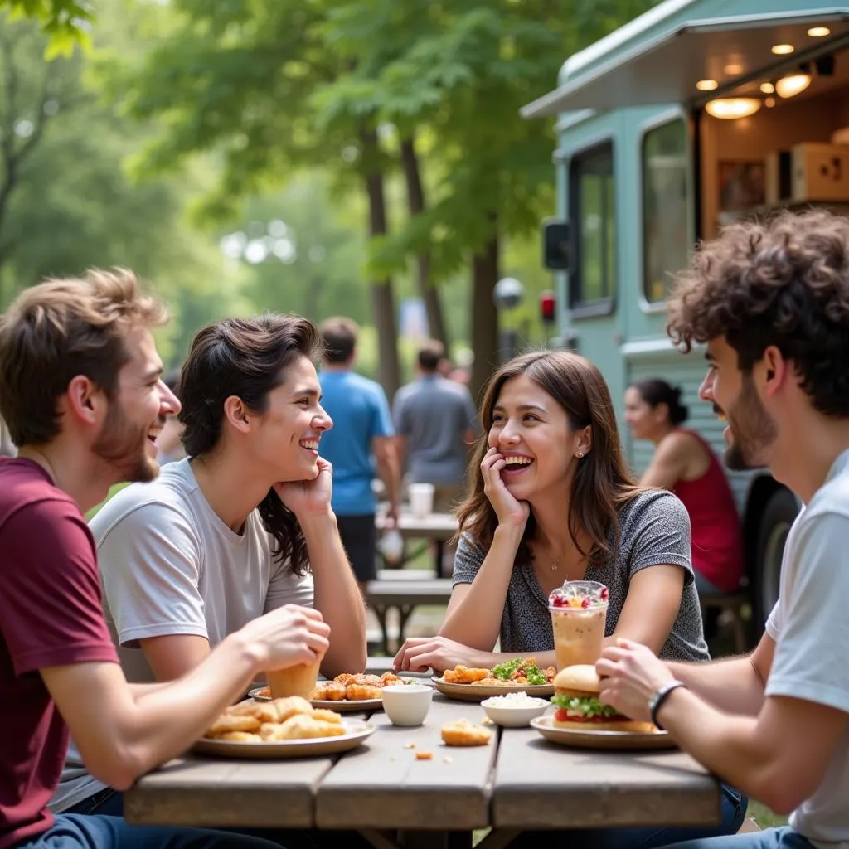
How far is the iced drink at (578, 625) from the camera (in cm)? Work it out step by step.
Opposite edges: (578, 580), (578, 665)
Physical span ≈ 17.8 cm
Span in pixels = 665 - 580 = 85 px
Focal length ≈ 1450 px
Depth = focal length × physical span / span in pixels = 1450 × 17.8 / 85 = 303.6 cm
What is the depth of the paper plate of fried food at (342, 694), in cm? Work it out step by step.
Opposite edges: (248, 694), (414, 683)
Physical span ≈ 35.7 cm
Span in pixels = √((414 - 248)² + (694 - 683)²) = 166 px
Depth = focal length × physical span / span in pixels = 1450 × 35.7 / 166 = 311.8 cm
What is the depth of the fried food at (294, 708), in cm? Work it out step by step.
Opposite edges: (276, 713), (310, 703)
Physical span ≈ 6.8 cm
Span in pixels = √((310 - 276)² + (713 - 703)²) = 35 px
Depth = focal length × physical span / span in pixels = 1450 × 6.8 / 35 = 281.7 cm
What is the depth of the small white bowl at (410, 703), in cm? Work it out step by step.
Opposite edges: (381, 699), (432, 699)
Physical span ≈ 10.2 cm
Span in pixels = 432 - 381 = 51 px
Depth = focal length × physical span / span in pixels = 1450 × 10.2 / 51 = 290.0 cm
